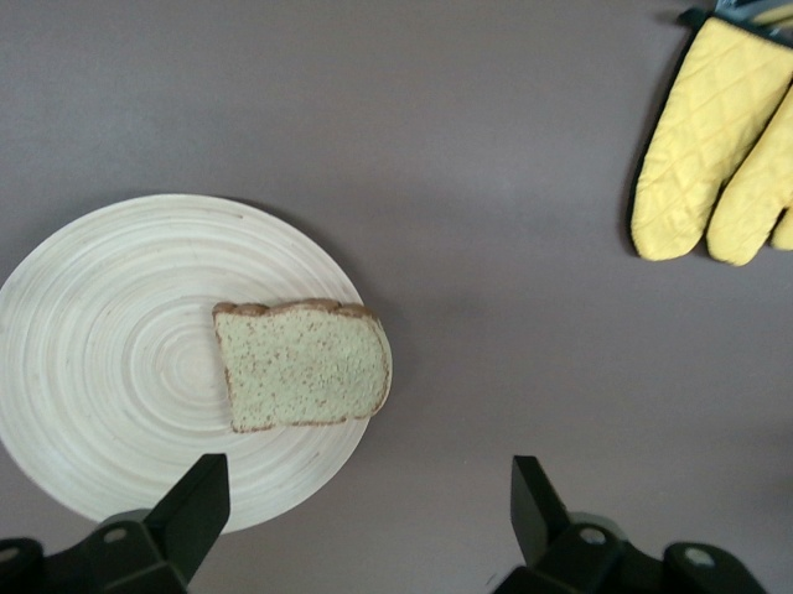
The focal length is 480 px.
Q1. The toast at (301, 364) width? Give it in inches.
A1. about 5.7 in

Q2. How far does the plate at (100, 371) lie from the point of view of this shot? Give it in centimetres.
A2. about 40.0 cm

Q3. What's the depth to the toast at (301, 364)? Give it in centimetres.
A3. about 41.0 cm

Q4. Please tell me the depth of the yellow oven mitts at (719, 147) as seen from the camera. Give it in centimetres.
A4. about 48.6 cm

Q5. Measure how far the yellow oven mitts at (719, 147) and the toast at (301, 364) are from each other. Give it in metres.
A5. about 0.467 m

